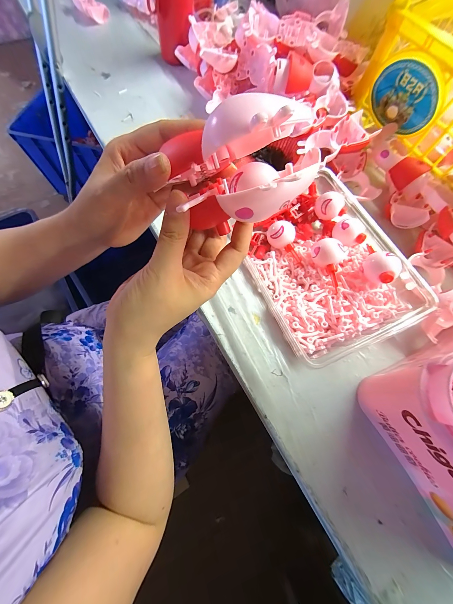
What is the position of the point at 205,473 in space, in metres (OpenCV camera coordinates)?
(-0.081, 0.610, 0.846)

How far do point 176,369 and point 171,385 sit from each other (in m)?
0.024

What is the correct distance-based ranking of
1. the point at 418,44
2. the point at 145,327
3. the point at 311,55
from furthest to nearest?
the point at 311,55 → the point at 418,44 → the point at 145,327

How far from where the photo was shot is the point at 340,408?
256 mm

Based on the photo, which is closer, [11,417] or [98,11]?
[11,417]

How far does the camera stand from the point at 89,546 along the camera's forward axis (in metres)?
0.195

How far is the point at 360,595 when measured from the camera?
0.684ft

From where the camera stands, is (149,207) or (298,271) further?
(298,271)

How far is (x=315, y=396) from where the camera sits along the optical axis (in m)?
0.257

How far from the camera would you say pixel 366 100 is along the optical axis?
0.381 meters

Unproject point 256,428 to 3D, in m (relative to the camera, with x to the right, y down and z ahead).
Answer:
(0.093, 0.408, 0.768)

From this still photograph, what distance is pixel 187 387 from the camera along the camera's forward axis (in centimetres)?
32.6

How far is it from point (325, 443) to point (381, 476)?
5.9cm

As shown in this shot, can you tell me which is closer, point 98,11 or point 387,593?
point 387,593

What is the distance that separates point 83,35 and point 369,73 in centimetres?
61.6

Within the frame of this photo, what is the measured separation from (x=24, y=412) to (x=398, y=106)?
600 mm

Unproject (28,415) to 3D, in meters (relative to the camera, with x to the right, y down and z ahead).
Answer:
(-0.180, 0.102, 0.205)

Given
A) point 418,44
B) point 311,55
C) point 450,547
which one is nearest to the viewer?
point 450,547

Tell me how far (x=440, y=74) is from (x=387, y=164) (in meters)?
0.104

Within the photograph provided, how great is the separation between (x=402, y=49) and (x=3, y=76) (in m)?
2.705

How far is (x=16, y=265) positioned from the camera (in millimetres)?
237

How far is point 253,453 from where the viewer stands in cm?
85.8

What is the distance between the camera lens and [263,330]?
0.904 ft
